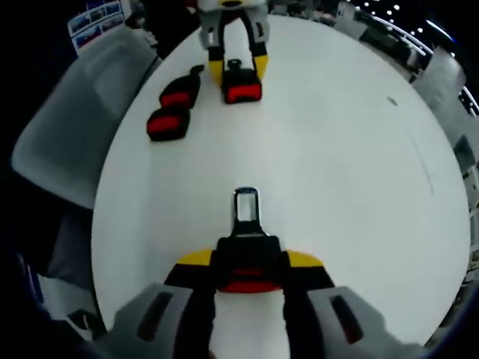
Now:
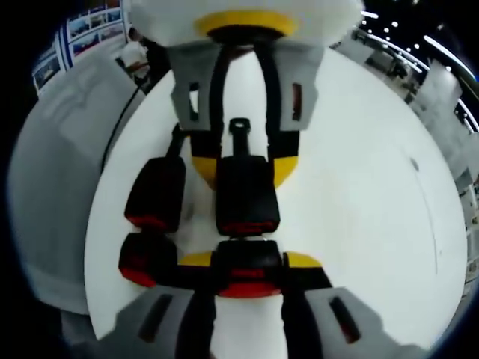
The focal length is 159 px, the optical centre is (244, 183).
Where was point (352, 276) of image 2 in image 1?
[326, 139]
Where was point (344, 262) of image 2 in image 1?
[316, 127]
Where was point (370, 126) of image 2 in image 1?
[345, 70]
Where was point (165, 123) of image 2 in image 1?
[183, 69]
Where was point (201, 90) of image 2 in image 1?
[214, 30]
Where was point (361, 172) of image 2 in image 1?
[328, 88]
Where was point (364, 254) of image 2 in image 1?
[336, 129]
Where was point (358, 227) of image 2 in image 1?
[326, 112]
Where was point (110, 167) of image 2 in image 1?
[141, 96]
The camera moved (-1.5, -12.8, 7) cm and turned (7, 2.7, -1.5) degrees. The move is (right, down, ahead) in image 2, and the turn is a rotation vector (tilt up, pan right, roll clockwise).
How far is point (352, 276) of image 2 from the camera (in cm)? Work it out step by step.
In image 1: (326, 139)
Lens distortion: too large to triangulate
Depth: about 11.4 cm
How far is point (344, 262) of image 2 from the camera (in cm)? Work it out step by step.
In image 1: (316, 127)
Lens distortion: too large to triangulate
Depth: about 12.3 cm
